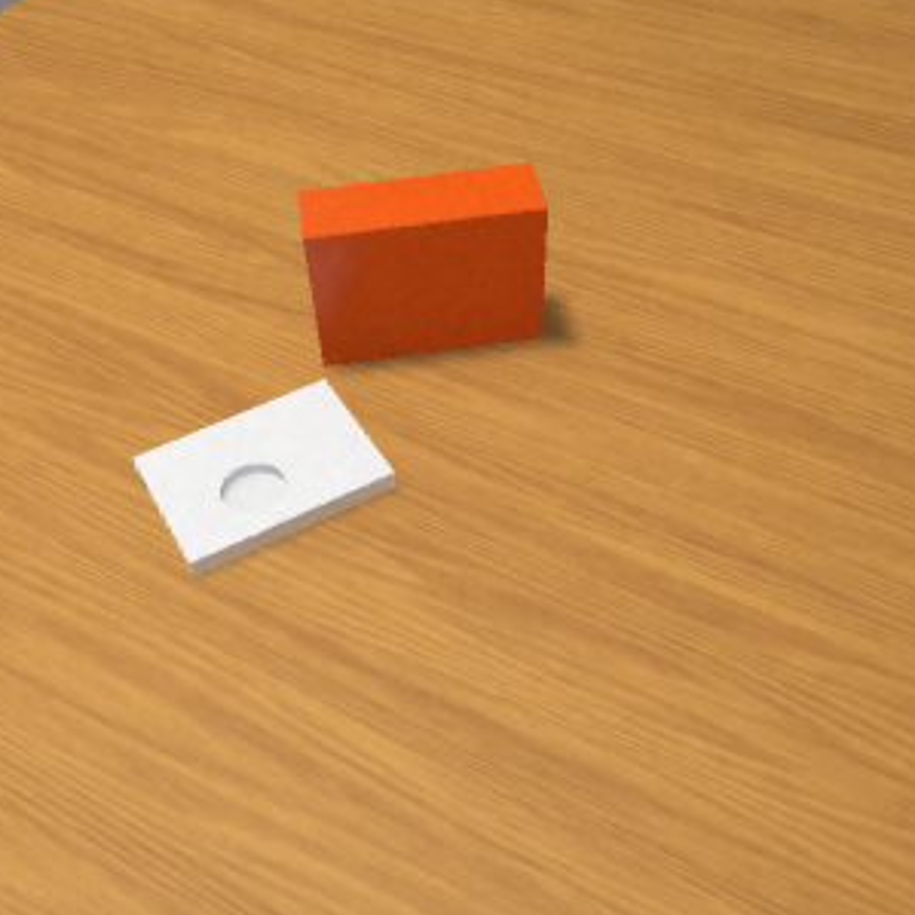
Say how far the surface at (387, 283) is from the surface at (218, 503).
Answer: 11cm.
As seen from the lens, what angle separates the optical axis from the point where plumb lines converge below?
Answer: 43 degrees.
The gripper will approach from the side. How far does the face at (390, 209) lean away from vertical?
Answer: 89 degrees.
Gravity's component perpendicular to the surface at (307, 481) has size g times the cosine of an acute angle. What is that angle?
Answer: 0 degrees.
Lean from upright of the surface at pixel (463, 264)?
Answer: 0 degrees.
